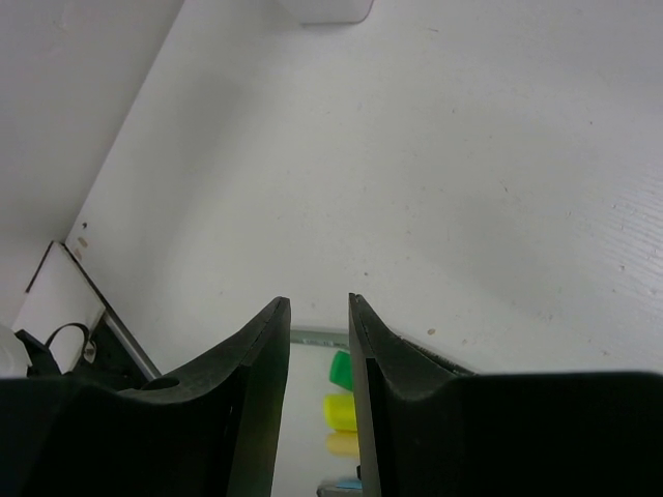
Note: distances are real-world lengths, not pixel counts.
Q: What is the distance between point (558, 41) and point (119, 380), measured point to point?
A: Close to 51.7 centimetres.
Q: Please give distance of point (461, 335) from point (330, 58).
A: Roughly 29.0 centimetres.
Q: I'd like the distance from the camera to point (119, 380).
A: The depth is 44.6 centimetres.
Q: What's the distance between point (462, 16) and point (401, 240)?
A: Roughly 19.4 centimetres in a straight line.
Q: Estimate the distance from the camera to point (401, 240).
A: Roughly 32.5 centimetres from the viewpoint.
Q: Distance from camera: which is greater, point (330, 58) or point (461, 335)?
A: Point (330, 58) is the more distant one.
